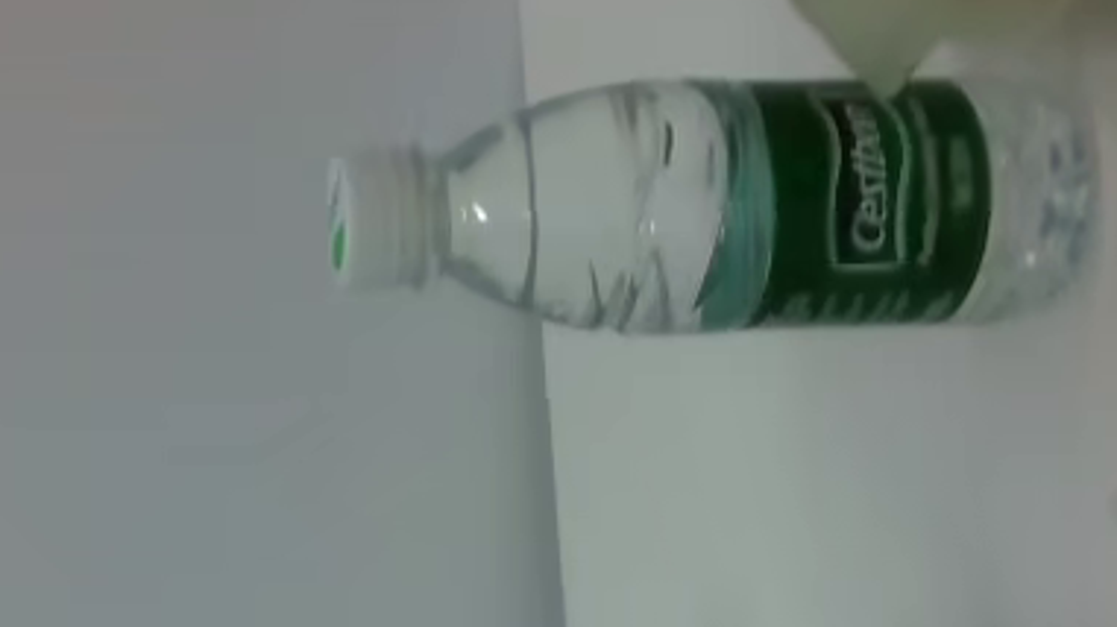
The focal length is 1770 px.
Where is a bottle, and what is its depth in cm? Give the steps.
Location: (661, 203)
Opposite edges: (332, 208), (1092, 208)
Size in the image = 1092 - 332 = 760 px
Actual size ≈ 17.8 cm
Depth = focal length * actual size / size in the image = 1770 * 17.8 / 760 = 41.5 cm
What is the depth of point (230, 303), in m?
0.890
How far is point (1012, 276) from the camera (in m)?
0.424
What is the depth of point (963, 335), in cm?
48.8
